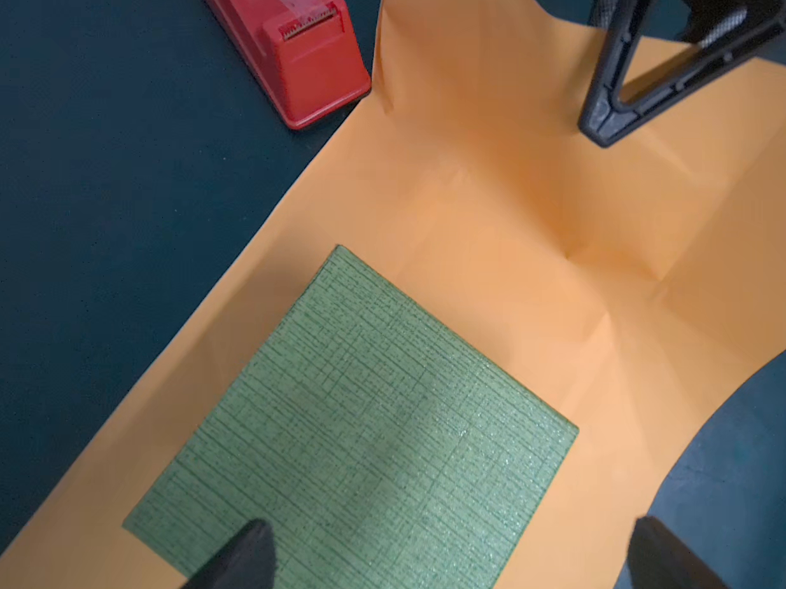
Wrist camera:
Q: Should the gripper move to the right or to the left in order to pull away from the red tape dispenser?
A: Right.
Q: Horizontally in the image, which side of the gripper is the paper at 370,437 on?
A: Left.
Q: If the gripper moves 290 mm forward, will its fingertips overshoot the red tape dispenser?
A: Yes.
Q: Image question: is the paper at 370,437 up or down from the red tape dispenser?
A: Down.
